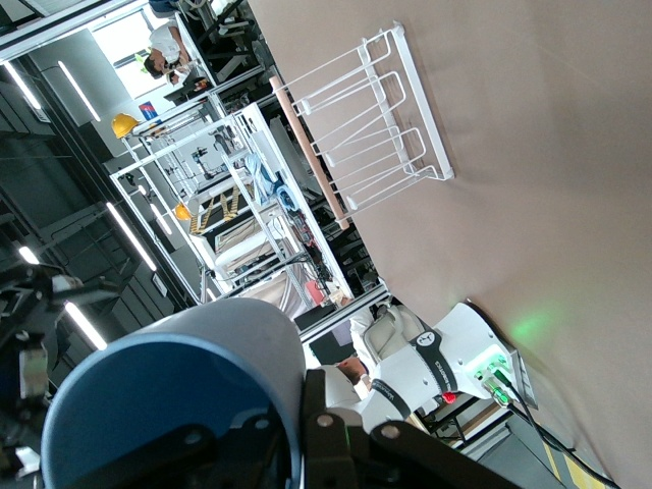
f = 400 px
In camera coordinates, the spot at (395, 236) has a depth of 1091 mm.
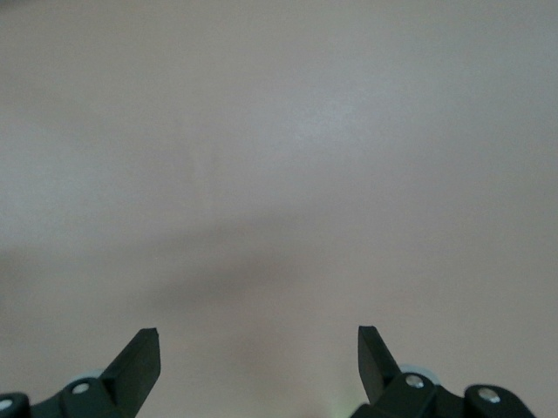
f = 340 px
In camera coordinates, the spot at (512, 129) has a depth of 608 mm.
